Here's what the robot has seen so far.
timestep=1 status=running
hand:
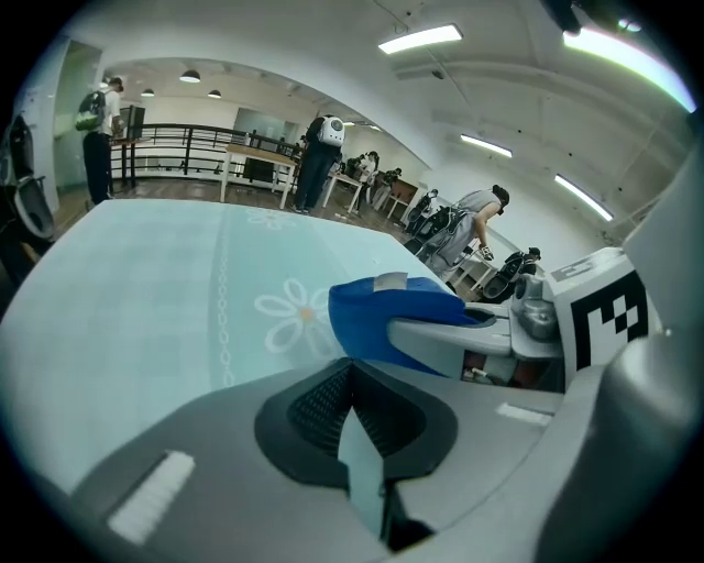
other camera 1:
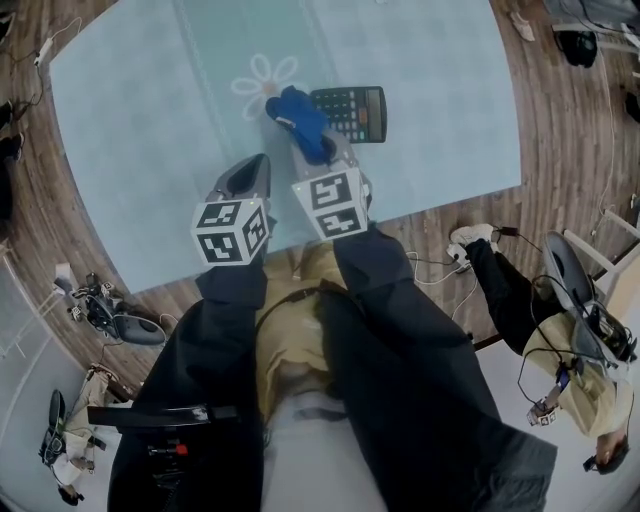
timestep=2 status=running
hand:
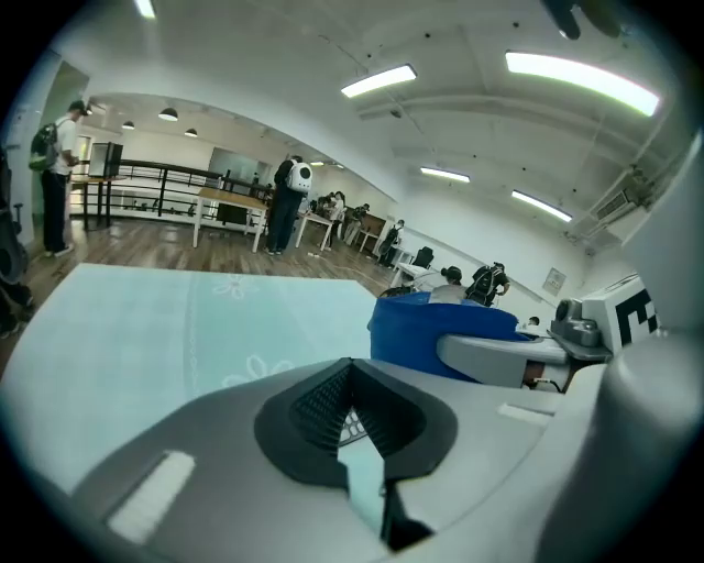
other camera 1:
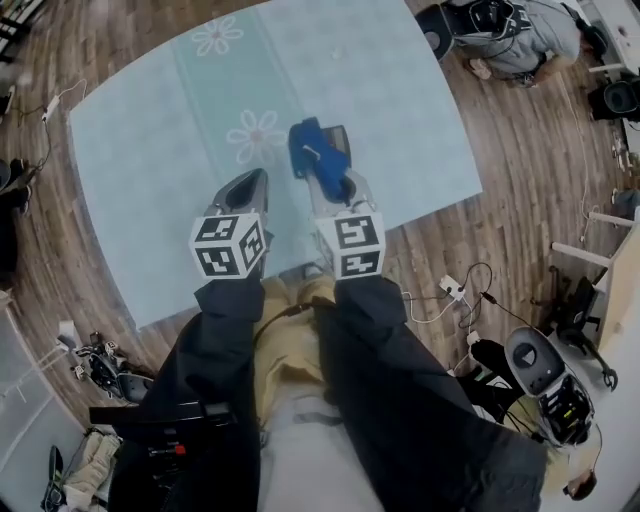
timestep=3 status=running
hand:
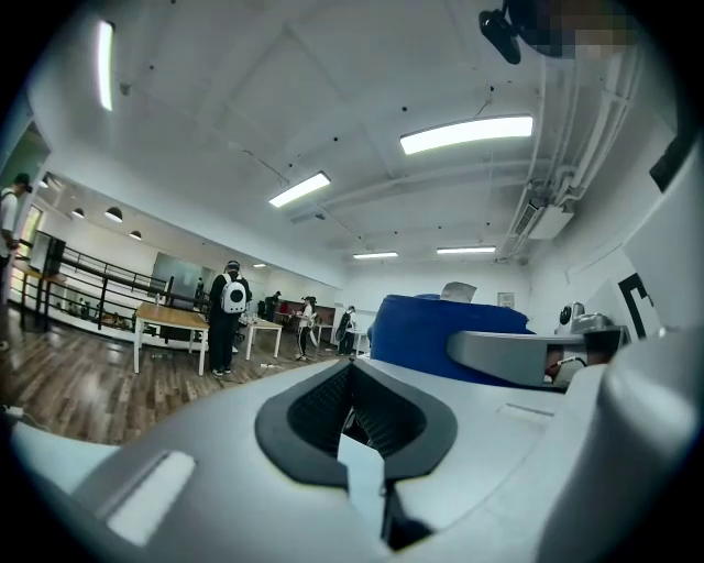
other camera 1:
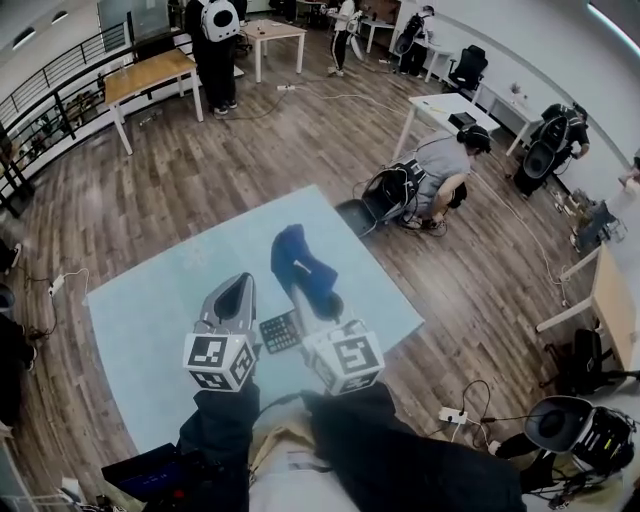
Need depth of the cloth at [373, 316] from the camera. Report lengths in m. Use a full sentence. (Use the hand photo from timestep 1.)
The range from the camera to the cloth at [373, 316] is 0.15 meters.
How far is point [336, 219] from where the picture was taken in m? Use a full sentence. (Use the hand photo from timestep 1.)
The depth of point [336, 219] is 3.08 meters.
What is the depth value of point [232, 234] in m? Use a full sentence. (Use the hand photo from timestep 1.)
The photo places point [232, 234] at a depth of 0.33 meters.
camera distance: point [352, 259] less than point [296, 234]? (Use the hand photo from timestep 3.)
No
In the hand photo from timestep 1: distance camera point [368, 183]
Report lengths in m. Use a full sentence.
The camera is separated from point [368, 183] by 3.85 meters.
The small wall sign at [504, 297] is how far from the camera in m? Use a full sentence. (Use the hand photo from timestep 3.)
The distance from the camera to the small wall sign at [504, 297] is 3.58 meters.
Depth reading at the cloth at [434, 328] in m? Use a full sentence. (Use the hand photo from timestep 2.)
In camera coordinates, the cloth at [434, 328] has a depth of 0.13 meters.
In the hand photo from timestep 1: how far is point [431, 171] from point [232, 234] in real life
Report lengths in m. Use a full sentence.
Point [232, 234] and point [431, 171] are 6.31 meters apart.
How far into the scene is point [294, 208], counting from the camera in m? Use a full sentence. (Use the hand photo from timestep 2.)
The range from the camera to point [294, 208] is 2.45 meters.
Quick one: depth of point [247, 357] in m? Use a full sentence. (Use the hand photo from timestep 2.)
Point [247, 357] sits 0.29 meters from the camera.
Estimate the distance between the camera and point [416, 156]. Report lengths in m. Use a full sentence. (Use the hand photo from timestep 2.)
The z-distance from the camera to point [416, 156] is 3.83 meters.
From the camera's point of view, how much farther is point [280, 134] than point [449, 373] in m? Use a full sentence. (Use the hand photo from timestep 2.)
With point [449, 373] set to zero depth, point [280, 134] sits at 2.55 meters.
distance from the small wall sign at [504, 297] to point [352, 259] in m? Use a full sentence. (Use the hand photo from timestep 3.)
The 3D distance between the small wall sign at [504, 297] and point [352, 259] comes to 4.92 meters.
